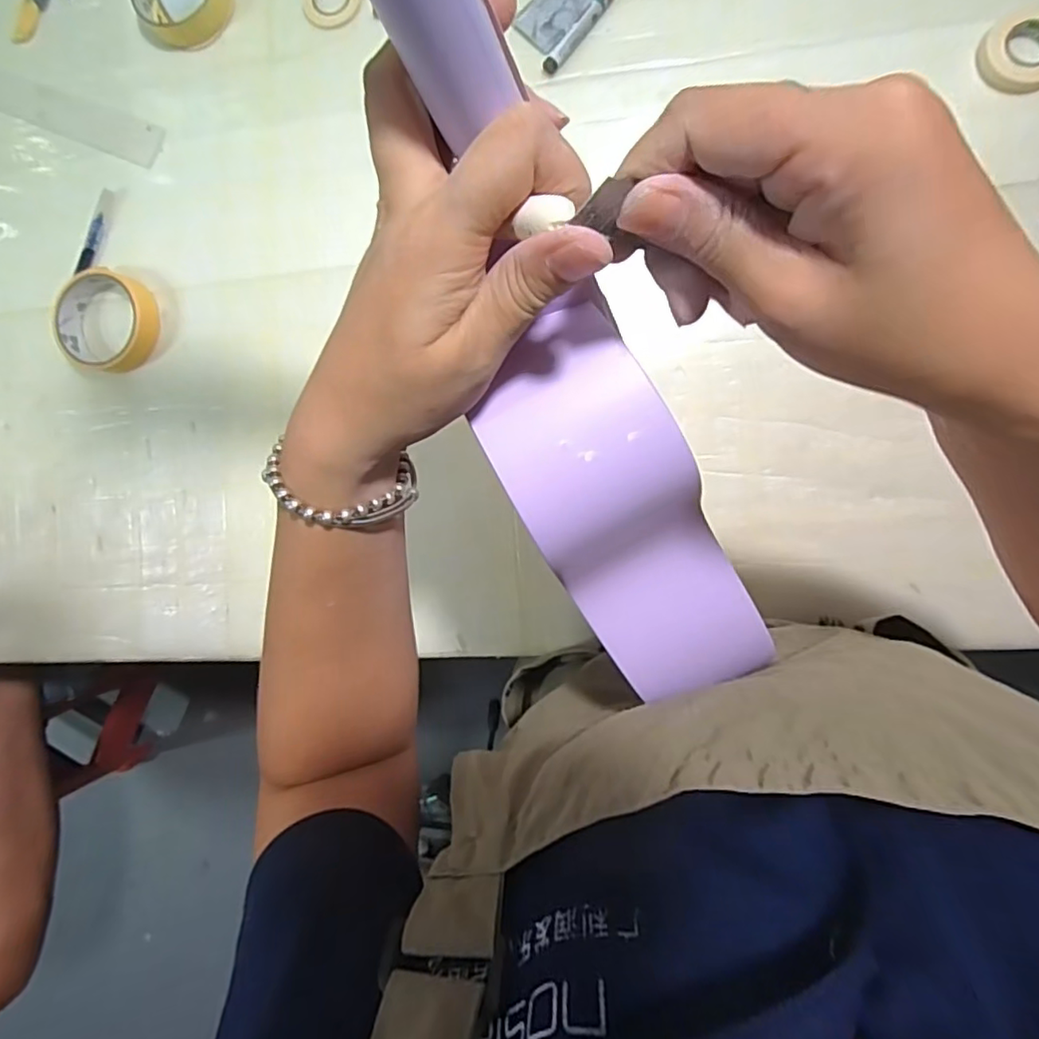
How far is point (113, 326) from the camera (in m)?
0.491
